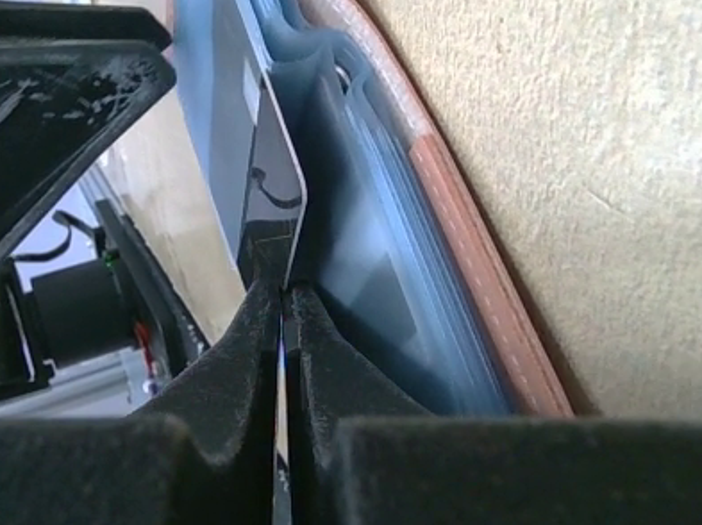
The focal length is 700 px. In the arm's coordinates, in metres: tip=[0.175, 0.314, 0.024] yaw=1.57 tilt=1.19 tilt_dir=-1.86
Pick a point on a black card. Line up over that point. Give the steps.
Black card: pixel (250, 165)
Where the gripper would land: (348, 275)
Error right in the picture ≈ -0.018 m
Error up in the picture ≈ 0.022 m
Picture right, in the arm's axes = (cos(yaw), sin(yaw)) = (cos(1.57), sin(1.57)) = (0.001, 1.000)
Picture up, in the arm's axes = (-sin(yaw), cos(yaw)) = (-1.000, 0.001)
Move = error right · picture right + error up · picture up = -0.018 · (0.001, 1.000) + 0.022 · (-1.000, 0.001) = (-0.022, -0.018) m
Goal = tip + move = (0.175, 0.314) + (-0.022, -0.018) = (0.153, 0.296) m
Distance to move = √((-0.022)² + (-0.018)²) = 0.028 m
Lined up already (within 0.02 m)? 0.028 ≥ 0.02, so no
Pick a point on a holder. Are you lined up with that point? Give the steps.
Holder: pixel (420, 193)
Where the gripper would land: (348, 275)
Error right in the picture ≈ 0.030 m
Error up in the picture ≈ 0.042 m
Picture right, in the arm's axes = (cos(yaw), sin(yaw)) = (cos(1.57), sin(1.57)) = (0.001, 1.000)
Picture up, in the arm's axes = (-sin(yaw), cos(yaw)) = (-1.000, 0.001)
Move = error right · picture right + error up · picture up = 0.030 · (0.001, 1.000) + 0.042 · (-1.000, 0.001) = (-0.042, 0.030) m
Goal = tip + move = (0.175, 0.314) + (-0.042, 0.030) = (0.133, 0.344) m
Distance to move = √((-0.042)² + 0.030²) = 0.052 m
Lined up (within 0.02 m)? 0.052 ≥ 0.02, so no
